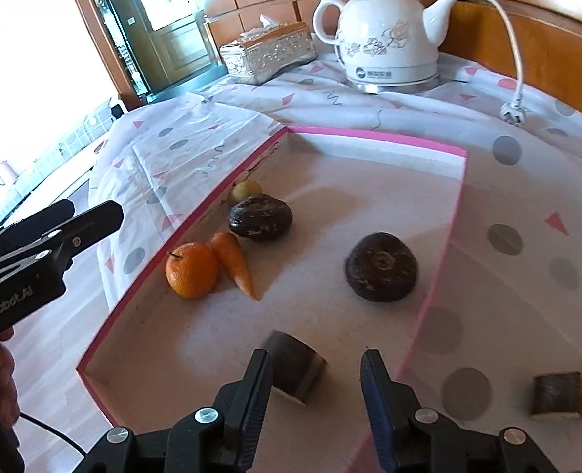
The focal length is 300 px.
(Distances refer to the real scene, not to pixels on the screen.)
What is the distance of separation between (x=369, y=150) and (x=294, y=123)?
141 mm

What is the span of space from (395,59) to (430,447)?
1.416 feet

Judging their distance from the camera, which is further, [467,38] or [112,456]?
[467,38]

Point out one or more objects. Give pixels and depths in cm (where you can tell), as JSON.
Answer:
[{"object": "dark chunk", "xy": [297, 373], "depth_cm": 13.0}, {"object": "tray", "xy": [441, 248]}]

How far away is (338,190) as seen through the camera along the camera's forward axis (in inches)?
10.10

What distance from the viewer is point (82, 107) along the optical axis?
195.9 cm

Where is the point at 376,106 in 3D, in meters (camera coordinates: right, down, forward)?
(0.101, -0.163, 0.342)

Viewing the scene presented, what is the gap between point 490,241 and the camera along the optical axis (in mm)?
186

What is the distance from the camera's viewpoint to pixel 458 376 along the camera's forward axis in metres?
0.14

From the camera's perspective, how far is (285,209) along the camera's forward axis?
225 millimetres

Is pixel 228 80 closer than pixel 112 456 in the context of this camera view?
No

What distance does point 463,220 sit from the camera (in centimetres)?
20.4

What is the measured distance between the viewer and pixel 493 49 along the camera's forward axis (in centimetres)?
32.1

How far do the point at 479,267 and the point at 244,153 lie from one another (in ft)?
0.93

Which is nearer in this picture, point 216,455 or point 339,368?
point 216,455

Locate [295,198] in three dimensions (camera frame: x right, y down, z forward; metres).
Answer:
(0.004, -0.033, 0.263)

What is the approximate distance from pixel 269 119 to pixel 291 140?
0.10m

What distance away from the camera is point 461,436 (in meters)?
0.06
